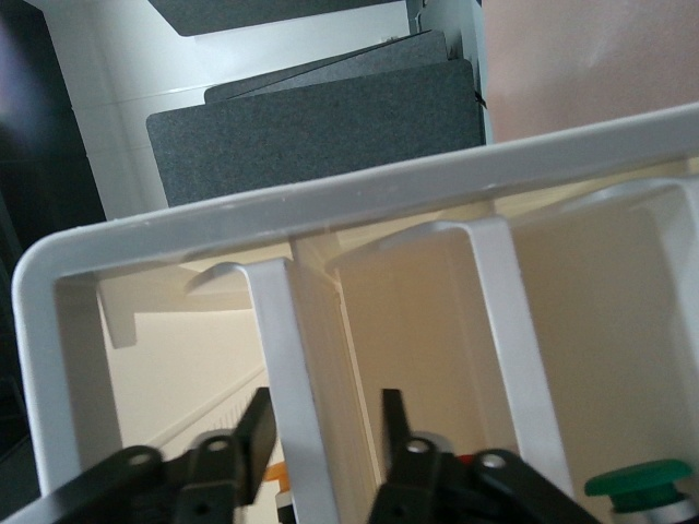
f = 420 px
What's the z-distance of point (147, 419) from the camera?
(A) 328 millimetres
(B) 672 millimetres
(C) 160 millimetres
(D) 78 millimetres
(C)
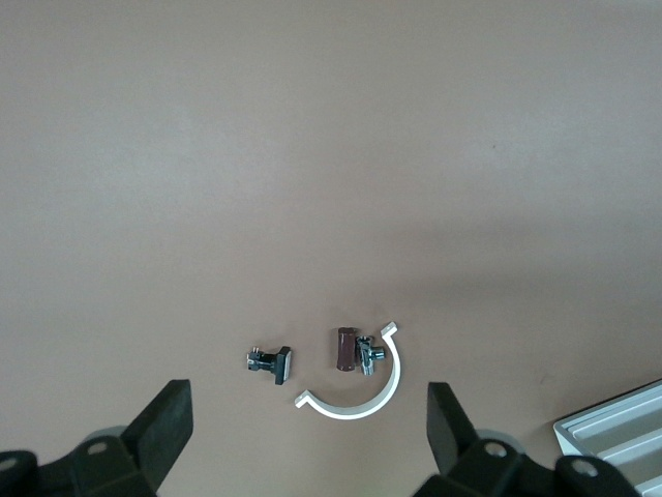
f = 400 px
What's the z-distance of point (110, 126) from the camera?
(A) 567 millimetres
(B) 990 millimetres
(C) 325 millimetres
(D) 1729 millimetres
(A)
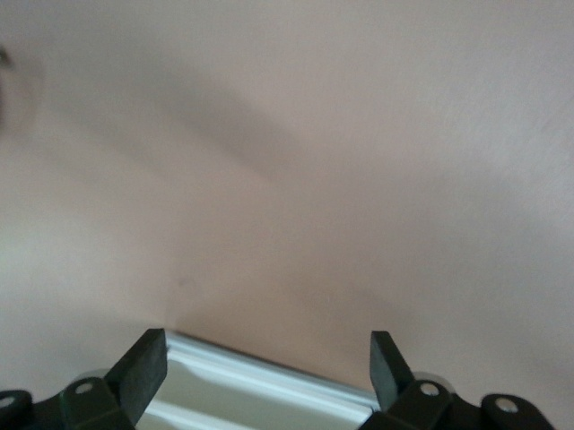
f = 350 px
What's the z-distance of point (430, 18) from the camera?
(A) 137 millimetres
(B) 249 millimetres
(B)
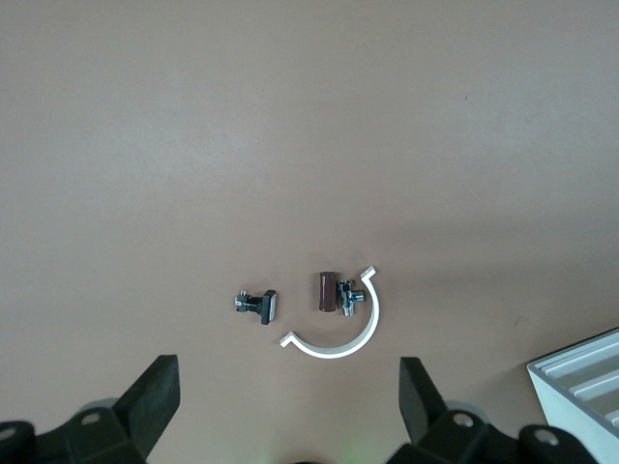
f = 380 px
What's the z-distance of point (288, 234) from the camera?
(A) 979 millimetres
(B) 612 millimetres
(C) 1564 millimetres
(B)
